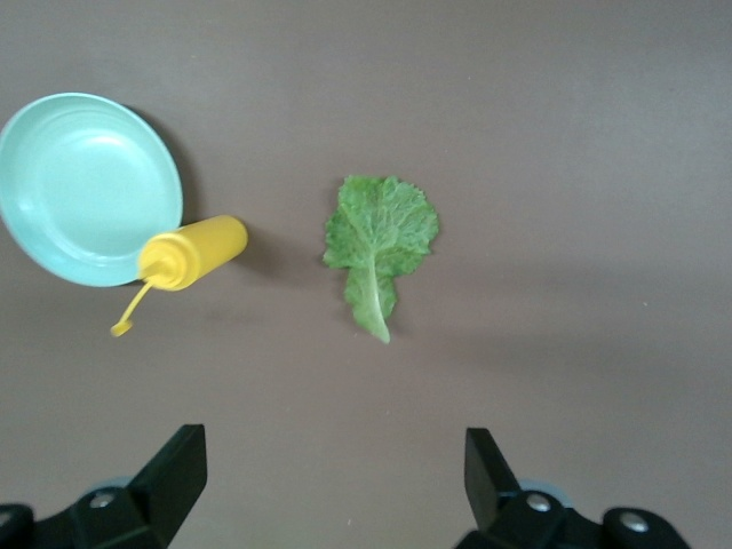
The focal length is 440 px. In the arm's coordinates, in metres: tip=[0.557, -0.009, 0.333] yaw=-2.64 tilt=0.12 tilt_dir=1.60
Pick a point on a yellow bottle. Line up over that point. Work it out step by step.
Yellow bottle: pixel (178, 256)
Going straight down, the gripper lands at: (371, 267)
Gap right in the image: about -0.143 m
Gap up in the image: about 0.036 m
Image right, in the arm's axes = (cos(yaw), sin(yaw)) = (cos(-2.64), sin(-2.64)) = (-0.877, -0.481)
Image up, in the arm's axes = (-sin(yaw), cos(yaw)) = (0.481, -0.877)
Move = gap right * image right + gap up * image up = -0.143 * (-0.877, -0.481) + 0.036 * (0.481, -0.877) = (0.143, 0.037) m
Goal = tip + move = (0.557, -0.009) + (0.143, 0.037) = (0.700, 0.028) m
Length of the move = sqrt(0.143^2 + 0.037^2) = 0.148 m
Lined up to begin with (within 0.02 m)? 0.148 >= 0.02, so no
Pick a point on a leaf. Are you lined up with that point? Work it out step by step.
Leaf: pixel (382, 228)
Going straight down, the gripper lands at: (371, 267)
Gap right in the image: about 0.012 m
Gap up in the image: about 0.041 m
Image right, in the arm's axes = (cos(yaw), sin(yaw)) = (cos(-2.64), sin(-2.64)) = (-0.877, -0.481)
Image up, in the arm's axes = (-sin(yaw), cos(yaw)) = (0.481, -0.877)
Move = gap right * image right + gap up * image up = 0.012 * (-0.877, -0.481) + 0.041 * (0.481, -0.877) = (0.009, -0.042) m
Goal = tip + move = (0.557, -0.009) + (0.009, -0.042) = (0.566, -0.051) m
Length of the move = sqrt(0.009^2 + (-0.042)^2) = 0.043 m
Lined up (within 0.02 m)? 0.043 >= 0.02, so no
